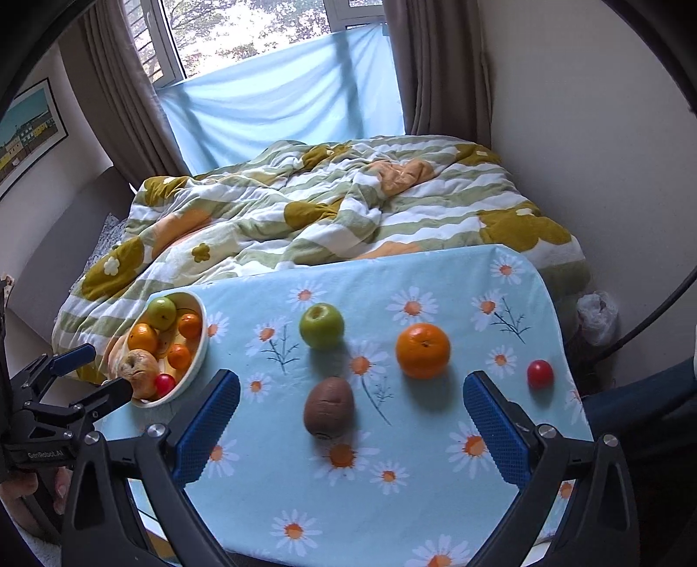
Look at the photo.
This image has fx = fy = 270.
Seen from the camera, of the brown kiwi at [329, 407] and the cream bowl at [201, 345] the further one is the cream bowl.
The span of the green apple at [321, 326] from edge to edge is 0.051 m.
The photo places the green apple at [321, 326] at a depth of 0.283 m.
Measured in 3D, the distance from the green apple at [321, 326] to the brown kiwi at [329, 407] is 0.086 m.
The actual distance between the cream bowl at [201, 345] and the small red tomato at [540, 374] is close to 0.404 m.
